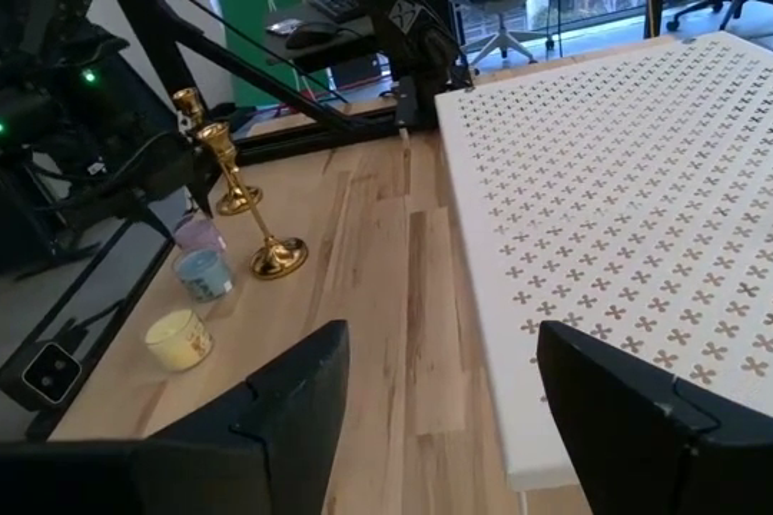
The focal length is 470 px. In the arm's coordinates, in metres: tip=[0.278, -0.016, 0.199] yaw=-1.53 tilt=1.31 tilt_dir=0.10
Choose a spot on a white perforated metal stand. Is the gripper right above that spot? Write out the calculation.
White perforated metal stand: at (657, 215)
Where the gripper would land: (484, 465)
Offset right in the picture: about 0.094 m
Offset up in the picture: about 0.106 m
Picture right, in the arm's axes = (cos(yaw), sin(yaw)) = (cos(-1.53), sin(-1.53)) = (0.041, -0.999)
Picture up, in the arm's axes = (-sin(yaw), cos(yaw)) = (0.999, 0.041)
Move = offset right * picture right + offset up * picture up = 0.094 * (0.041, -0.999) + 0.106 * (0.999, 0.041) = (0.110, -0.090) m
New position = tip + move = (0.278, -0.016) + (0.110, -0.090) = (0.388, -0.106) m
Distance to move = sqrt(0.110^2 + (-0.090)^2) = 0.142 m
Lined up (within 0.02 m)? 0.142 >= 0.02, so no
